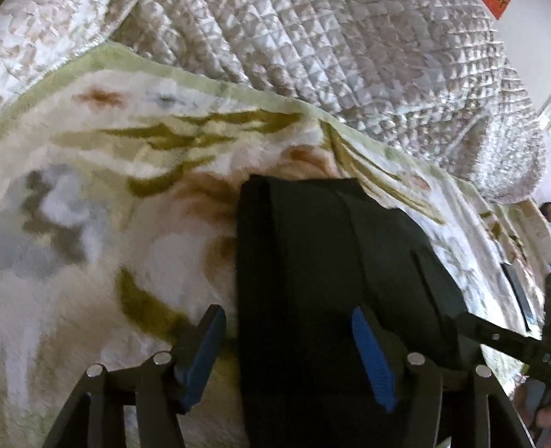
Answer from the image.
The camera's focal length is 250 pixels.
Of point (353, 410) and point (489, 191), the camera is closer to point (353, 410).
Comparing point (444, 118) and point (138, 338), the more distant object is point (444, 118).
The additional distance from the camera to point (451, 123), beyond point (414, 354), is 39.0 centimetres.
